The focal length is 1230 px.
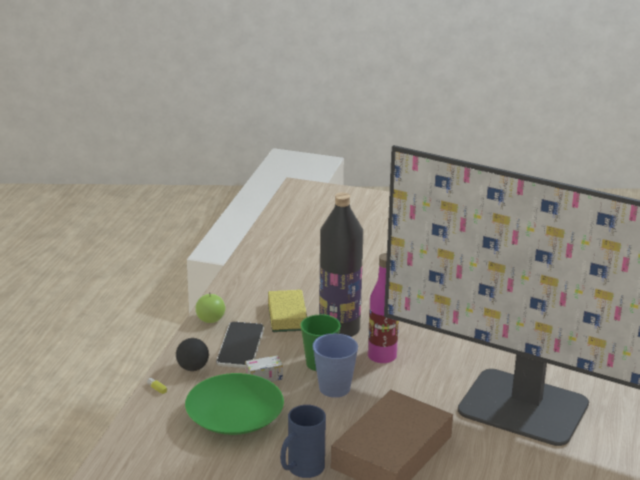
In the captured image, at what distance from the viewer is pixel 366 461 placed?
83.95 inches

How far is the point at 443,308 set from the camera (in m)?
2.34

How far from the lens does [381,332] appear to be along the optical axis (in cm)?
244.3

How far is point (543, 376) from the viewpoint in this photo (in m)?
2.32

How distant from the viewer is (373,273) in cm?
278.8

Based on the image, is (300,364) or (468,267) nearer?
(468,267)

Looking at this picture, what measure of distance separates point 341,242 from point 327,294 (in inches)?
5.12

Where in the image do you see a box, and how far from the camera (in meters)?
(392,439), 2.183 meters

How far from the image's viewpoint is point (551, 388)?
2.40 meters

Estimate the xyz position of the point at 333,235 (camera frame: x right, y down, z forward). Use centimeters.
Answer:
(2.7, -0.9, 244.4)

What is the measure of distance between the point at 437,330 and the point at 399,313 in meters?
0.08

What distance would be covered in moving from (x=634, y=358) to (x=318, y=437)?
580 mm

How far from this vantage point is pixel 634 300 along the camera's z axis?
213.9 cm

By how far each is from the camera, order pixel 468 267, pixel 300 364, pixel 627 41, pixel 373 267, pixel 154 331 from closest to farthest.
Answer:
1. pixel 468 267
2. pixel 300 364
3. pixel 373 267
4. pixel 154 331
5. pixel 627 41

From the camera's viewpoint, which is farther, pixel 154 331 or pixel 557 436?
pixel 154 331

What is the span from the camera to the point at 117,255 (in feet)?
14.60

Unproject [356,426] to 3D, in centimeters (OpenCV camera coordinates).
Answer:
(6.6, 33.5, 221.4)

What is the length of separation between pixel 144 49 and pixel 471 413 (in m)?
2.74

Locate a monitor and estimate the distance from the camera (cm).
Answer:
(516, 282), 223.5 cm
